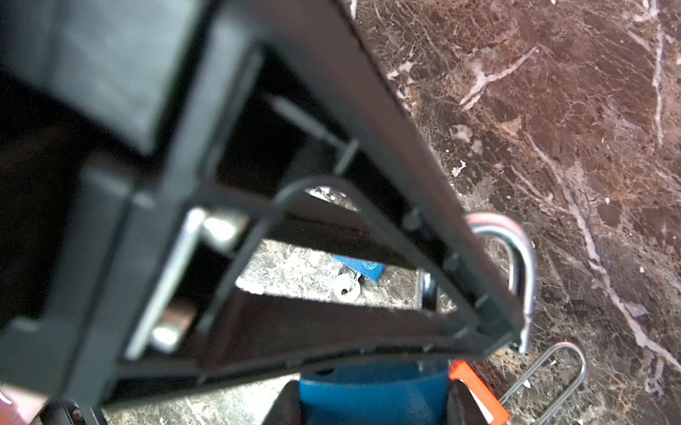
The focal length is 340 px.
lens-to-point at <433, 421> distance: 8 cm
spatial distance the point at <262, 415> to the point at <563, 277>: 22 cm
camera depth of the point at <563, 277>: 22 cm
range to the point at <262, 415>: 25 cm
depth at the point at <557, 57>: 24 cm
